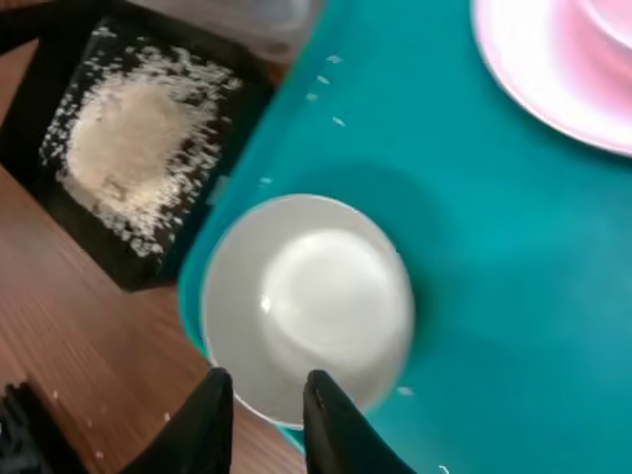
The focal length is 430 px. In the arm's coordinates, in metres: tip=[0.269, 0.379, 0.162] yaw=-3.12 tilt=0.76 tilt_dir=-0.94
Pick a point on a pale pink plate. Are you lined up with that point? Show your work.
Pale pink plate: pixel (549, 59)
Going straight down, the gripper lands at: (401, 346)
Error right in the picture ≈ 0.078 m
Error up in the picture ≈ 0.142 m
Picture right, in the arm's axes = (cos(yaw), sin(yaw)) = (cos(-3.12), sin(-3.12)) = (-1.000, -0.022)
Picture up, in the arm's axes = (-sin(yaw), cos(yaw)) = (0.022, -1.000)
Move = error right × picture right + error up × picture up = 0.078 × (-1.000, -0.022) + 0.142 × (0.022, -1.000) = (-0.075, -0.144) m
Goal = tip + move = (0.269, 0.379) + (-0.075, -0.144) = (0.194, 0.235) m
Length of the move = √((-0.075)² + (-0.144)²) = 0.162 m
Lined up (within 0.02 m)? 0.162 ≥ 0.02, so no
